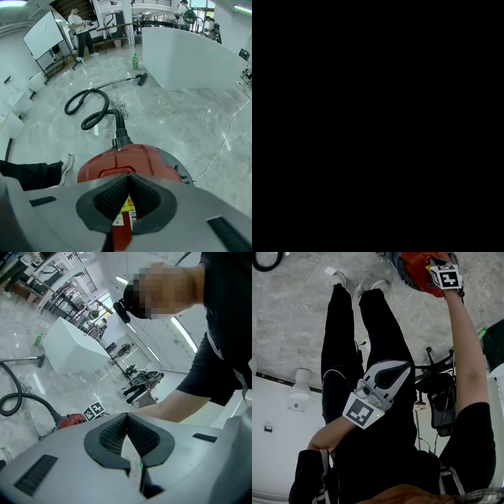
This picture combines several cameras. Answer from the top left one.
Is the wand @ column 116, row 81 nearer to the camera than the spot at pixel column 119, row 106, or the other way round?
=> spot at pixel column 119, row 106
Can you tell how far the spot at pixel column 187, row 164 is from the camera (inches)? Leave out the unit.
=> 17.1
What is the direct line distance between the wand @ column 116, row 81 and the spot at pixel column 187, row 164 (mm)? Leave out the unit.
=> 1060
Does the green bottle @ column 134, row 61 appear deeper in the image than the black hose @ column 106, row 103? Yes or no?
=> yes
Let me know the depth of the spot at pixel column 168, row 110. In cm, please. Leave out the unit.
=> 66.2
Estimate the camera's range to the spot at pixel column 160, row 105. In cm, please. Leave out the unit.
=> 70.3
